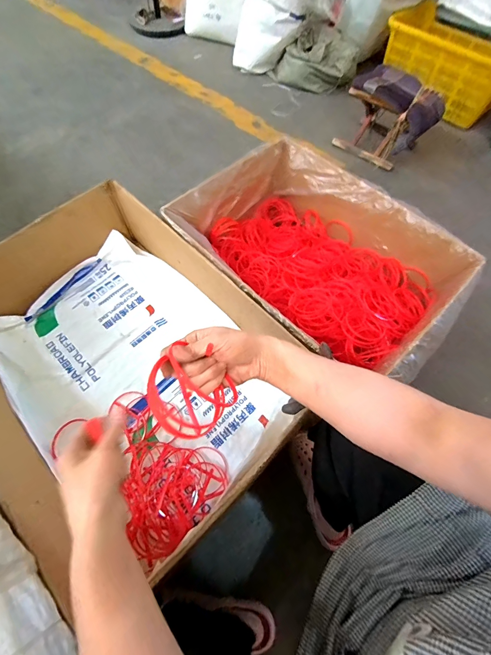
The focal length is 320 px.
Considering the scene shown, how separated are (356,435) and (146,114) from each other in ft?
5.143

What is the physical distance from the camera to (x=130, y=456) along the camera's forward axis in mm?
612

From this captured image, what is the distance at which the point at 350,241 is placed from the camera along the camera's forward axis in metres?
0.908

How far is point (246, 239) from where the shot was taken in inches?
34.84

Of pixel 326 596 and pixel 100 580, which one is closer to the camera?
pixel 100 580

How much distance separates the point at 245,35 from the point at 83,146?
980 mm

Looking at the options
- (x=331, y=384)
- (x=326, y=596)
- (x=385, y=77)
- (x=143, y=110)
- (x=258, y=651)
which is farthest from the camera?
(x=143, y=110)

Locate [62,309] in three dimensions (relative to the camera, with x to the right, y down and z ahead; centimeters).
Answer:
(-43.2, -4.3, 75.9)

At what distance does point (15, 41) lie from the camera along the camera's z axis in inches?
60.89

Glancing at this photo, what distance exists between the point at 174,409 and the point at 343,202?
653 mm

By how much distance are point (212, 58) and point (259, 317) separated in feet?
5.560

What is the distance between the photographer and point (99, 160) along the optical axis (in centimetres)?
127.6

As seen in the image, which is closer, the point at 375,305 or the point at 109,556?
the point at 109,556

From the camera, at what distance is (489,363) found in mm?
1028

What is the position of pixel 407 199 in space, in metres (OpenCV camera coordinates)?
(0.722, -0.569, 1.430)

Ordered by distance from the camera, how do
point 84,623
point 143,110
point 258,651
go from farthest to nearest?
1. point 143,110
2. point 258,651
3. point 84,623

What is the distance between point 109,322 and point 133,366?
0.127m

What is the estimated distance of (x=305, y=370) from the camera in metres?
0.375

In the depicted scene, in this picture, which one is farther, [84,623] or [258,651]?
[258,651]

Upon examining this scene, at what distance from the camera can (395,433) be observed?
1.121 feet

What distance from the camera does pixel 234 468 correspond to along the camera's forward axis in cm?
63.0

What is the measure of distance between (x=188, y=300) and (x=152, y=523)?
1.529 ft

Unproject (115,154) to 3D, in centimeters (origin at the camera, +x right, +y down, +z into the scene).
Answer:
(-52.2, -69.3, 129.2)
